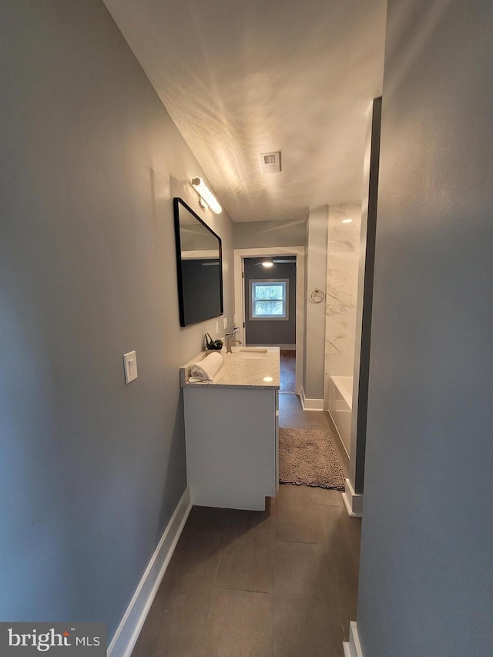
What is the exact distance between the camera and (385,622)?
690 millimetres

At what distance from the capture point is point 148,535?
3.69 ft

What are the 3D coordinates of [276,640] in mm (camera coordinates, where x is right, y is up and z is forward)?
(126, -1321, 991)

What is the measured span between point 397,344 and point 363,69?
132cm

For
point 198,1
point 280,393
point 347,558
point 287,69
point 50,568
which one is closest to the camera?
point 50,568

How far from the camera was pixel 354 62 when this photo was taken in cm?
105

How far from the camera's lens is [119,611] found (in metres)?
0.91

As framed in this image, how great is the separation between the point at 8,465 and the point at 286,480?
6.00 ft

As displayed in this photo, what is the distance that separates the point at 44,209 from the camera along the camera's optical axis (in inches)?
24.3

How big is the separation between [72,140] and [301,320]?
289 cm

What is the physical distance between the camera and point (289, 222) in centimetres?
311

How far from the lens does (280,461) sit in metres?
2.10

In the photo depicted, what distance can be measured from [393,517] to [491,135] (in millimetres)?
892

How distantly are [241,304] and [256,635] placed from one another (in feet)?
9.44

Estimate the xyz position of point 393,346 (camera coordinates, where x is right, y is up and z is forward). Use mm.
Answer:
(434, -55, 692)

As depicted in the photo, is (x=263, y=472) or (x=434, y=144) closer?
(x=434, y=144)

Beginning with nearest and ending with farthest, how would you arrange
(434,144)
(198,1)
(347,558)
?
(434,144) < (198,1) < (347,558)

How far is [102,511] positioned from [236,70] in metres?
1.91

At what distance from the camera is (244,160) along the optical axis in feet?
5.79

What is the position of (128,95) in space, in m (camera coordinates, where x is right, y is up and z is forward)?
(-0.49, 0.96, 0.96)

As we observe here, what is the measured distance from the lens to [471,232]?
1.34 ft

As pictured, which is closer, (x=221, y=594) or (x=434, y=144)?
(x=434, y=144)

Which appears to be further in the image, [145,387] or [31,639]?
[145,387]
